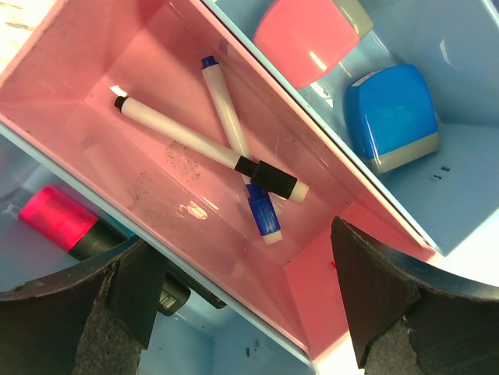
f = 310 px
Q: How far do I shift left or right to line up with the pink bin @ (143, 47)?
A: left: 2.3 inches
Q: Quick check: fingertips to the pink bin, along the approach axis, how far?
A: 3.2 inches
